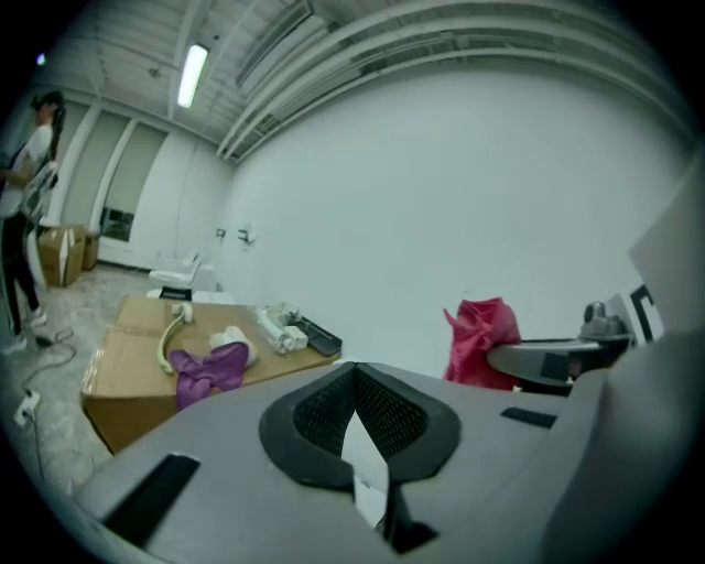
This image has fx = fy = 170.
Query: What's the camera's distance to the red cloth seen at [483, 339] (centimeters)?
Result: 11.7 cm
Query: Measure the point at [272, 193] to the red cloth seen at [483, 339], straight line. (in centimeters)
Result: 172.8 cm
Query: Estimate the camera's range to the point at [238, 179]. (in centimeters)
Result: 228.4 cm
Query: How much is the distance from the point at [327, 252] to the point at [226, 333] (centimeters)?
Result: 57.5 cm
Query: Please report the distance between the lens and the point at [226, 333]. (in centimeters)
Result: 45.3 cm
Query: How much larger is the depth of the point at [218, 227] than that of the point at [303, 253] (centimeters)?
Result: 146.1 cm
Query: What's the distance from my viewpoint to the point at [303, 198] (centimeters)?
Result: 105.0 cm
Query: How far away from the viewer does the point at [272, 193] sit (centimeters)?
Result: 134.9 cm
